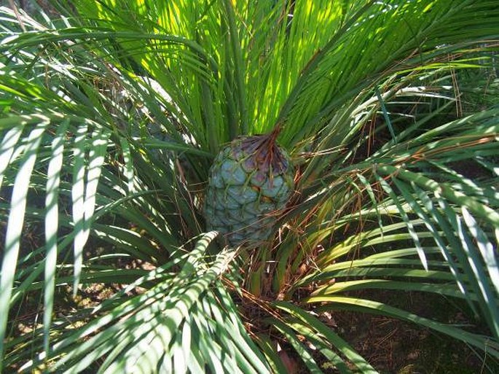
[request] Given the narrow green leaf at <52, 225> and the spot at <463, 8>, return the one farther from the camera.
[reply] the spot at <463, 8>
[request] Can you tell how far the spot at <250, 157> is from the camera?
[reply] 5.0 feet
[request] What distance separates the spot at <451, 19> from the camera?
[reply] 4.9 feet
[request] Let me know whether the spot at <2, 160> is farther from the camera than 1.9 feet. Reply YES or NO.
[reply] YES
